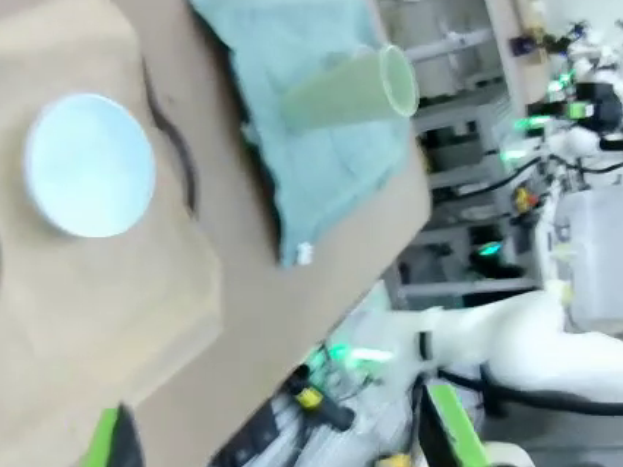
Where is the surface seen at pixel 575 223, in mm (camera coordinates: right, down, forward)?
(1274, -49, 2351)

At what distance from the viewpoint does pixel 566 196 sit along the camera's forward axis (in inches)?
94.98

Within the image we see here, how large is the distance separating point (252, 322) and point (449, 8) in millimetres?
4211

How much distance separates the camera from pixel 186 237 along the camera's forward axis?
0.515m

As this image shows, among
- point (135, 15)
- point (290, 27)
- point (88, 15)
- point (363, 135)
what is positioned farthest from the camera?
point (363, 135)

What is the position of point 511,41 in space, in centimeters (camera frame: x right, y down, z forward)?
(82.2, -79.3, 199.3)

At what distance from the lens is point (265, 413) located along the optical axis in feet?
2.594

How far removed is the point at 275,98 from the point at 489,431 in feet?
12.187

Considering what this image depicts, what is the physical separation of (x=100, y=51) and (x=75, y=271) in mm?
200

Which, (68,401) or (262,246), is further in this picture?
(262,246)

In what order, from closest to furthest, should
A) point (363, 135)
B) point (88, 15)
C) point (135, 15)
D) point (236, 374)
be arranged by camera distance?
point (88, 15) < point (135, 15) < point (236, 374) < point (363, 135)

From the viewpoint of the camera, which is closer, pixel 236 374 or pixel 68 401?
pixel 68 401

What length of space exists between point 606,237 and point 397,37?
1.792 metres

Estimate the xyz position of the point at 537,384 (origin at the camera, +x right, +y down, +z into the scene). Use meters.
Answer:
(0.368, 0.246, 0.790)

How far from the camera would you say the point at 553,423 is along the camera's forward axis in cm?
349.4

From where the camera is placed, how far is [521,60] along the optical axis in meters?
2.131

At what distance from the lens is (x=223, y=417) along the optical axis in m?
0.552

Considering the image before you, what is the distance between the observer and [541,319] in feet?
2.768

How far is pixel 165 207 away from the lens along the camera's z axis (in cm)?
50.6

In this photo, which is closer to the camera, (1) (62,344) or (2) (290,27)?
(1) (62,344)

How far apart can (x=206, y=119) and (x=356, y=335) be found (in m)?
0.585

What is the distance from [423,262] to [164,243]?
2.809 meters

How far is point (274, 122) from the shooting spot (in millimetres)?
665
